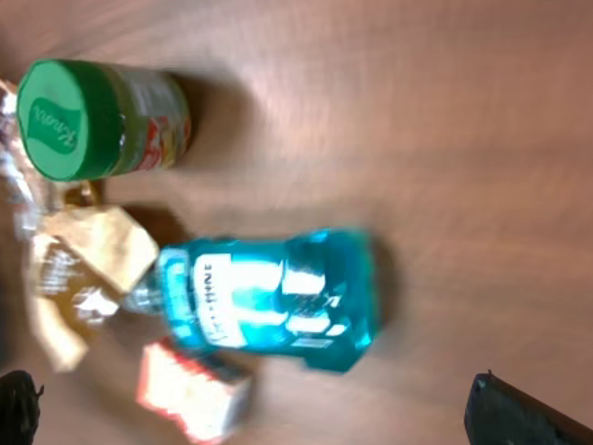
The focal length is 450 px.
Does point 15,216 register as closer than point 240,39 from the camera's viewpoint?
No

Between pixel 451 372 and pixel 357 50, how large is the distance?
0.17 m

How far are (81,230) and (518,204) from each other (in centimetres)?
27.2

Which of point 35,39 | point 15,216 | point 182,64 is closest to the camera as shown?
point 182,64

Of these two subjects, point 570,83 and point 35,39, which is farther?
point 35,39

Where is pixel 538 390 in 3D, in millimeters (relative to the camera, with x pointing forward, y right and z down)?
(222, 114, 80)

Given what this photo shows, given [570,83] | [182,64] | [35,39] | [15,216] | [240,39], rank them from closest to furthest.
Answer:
1. [570,83]
2. [240,39]
3. [182,64]
4. [35,39]
5. [15,216]

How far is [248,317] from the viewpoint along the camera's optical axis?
9.19 inches

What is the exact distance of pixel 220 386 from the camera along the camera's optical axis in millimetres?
287

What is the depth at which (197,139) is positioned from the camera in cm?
28.7

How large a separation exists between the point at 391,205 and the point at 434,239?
2.7 cm

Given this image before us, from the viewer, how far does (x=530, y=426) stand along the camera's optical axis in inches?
3.05

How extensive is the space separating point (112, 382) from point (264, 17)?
0.34 metres

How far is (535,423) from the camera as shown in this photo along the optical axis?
0.08 m

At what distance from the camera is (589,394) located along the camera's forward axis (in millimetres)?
212

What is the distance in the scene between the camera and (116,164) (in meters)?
0.24

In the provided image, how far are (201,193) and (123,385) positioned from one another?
0.702ft

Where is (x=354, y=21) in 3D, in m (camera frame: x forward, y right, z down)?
(0.225, 0.028, -0.099)

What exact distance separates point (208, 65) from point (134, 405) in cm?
30.2

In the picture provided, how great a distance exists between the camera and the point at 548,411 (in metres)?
0.08

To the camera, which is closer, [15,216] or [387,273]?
[387,273]

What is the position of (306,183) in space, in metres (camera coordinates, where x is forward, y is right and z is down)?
(0.257, 0.005, -0.022)

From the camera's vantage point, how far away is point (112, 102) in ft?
0.75
